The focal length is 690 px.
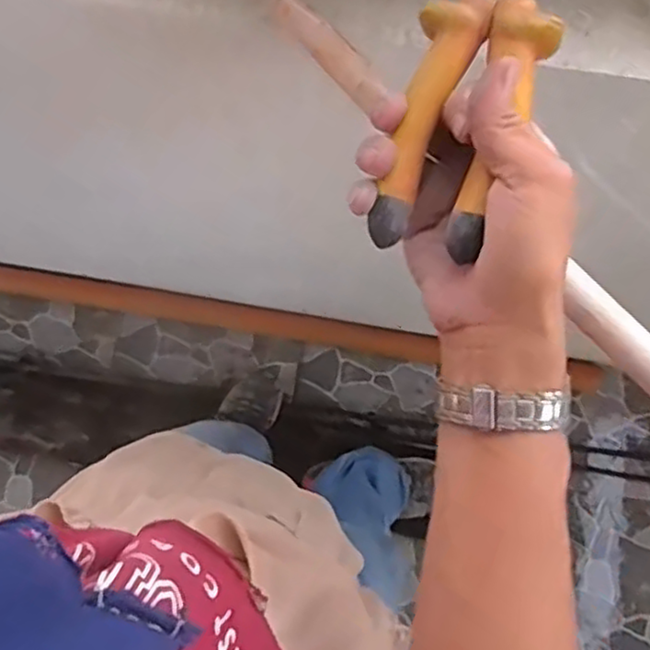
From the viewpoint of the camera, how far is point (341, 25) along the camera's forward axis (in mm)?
442

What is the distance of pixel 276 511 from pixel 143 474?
100mm

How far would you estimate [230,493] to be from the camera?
49.8cm

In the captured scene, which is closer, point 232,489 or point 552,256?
point 552,256

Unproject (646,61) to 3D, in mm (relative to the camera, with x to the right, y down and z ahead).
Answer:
(207, -169, 429)

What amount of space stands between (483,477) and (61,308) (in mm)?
1246

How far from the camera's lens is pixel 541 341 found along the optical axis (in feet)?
1.023

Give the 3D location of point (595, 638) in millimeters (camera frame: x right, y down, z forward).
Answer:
(482, 556, 1245)

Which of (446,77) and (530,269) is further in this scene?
(446,77)

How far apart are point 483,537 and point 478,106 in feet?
0.638

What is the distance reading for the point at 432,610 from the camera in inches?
13.12

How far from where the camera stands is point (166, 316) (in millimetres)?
1408

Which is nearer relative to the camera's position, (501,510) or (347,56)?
(501,510)

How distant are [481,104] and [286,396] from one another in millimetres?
1089

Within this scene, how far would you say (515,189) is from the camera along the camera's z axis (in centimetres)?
29.1

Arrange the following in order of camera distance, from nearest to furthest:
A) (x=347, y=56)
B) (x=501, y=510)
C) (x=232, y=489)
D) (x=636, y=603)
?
1. (x=501, y=510)
2. (x=347, y=56)
3. (x=232, y=489)
4. (x=636, y=603)

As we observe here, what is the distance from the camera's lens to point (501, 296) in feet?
1.003

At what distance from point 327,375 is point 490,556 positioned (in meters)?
1.054

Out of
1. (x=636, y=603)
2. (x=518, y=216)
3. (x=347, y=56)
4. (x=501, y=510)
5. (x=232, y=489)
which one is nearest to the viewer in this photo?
(x=518, y=216)

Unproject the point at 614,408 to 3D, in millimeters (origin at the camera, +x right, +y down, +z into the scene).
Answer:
(551, 158, 1305)

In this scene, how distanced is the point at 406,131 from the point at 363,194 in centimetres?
3.8

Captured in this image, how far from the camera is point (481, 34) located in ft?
1.068

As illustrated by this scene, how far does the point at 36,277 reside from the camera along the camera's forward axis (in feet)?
4.541
